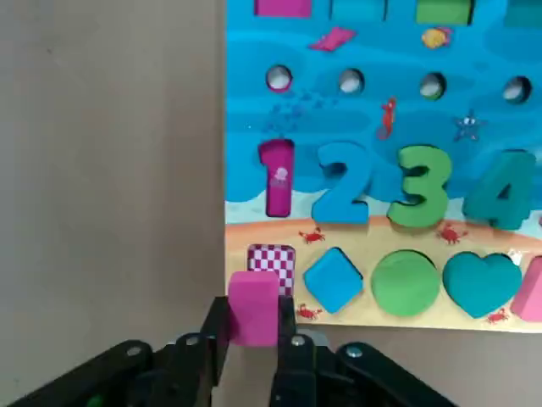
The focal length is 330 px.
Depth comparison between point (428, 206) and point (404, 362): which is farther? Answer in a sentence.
Point (404, 362) is the farther one.
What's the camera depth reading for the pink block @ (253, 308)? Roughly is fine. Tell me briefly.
About 0.15 m from the camera.
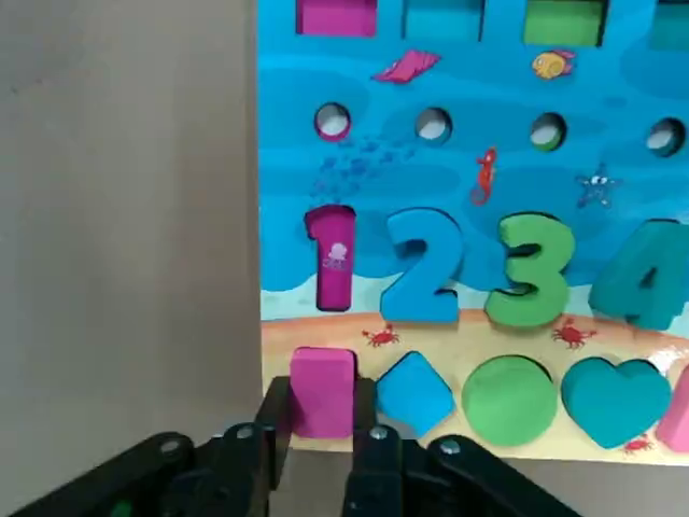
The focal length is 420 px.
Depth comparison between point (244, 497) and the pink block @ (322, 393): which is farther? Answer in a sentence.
The pink block @ (322, 393) is the farther one.
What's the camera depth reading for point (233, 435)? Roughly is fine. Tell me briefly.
About 0.11 m from the camera.
